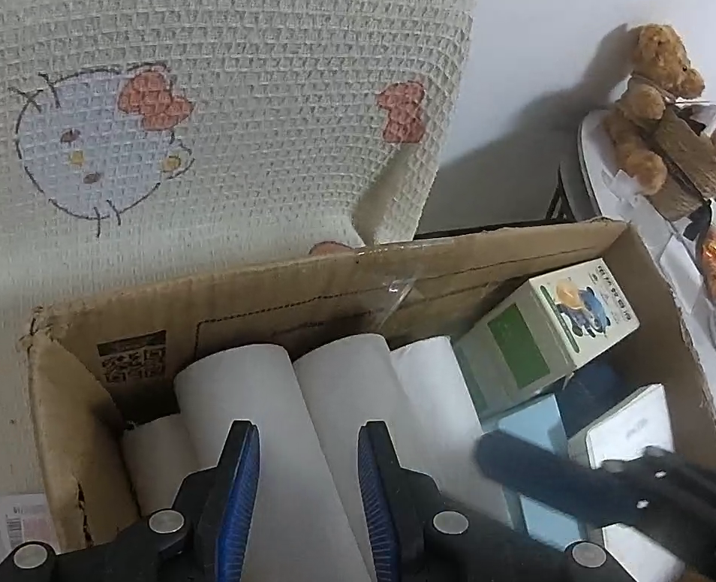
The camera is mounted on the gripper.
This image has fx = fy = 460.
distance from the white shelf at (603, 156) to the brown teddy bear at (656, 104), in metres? 0.116 m
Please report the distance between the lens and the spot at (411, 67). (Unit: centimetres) 27.5 cm
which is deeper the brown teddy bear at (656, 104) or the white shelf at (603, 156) the white shelf
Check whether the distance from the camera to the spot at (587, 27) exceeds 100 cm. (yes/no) no
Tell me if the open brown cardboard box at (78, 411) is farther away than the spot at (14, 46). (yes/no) no
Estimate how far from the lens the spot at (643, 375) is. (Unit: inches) 9.6 in
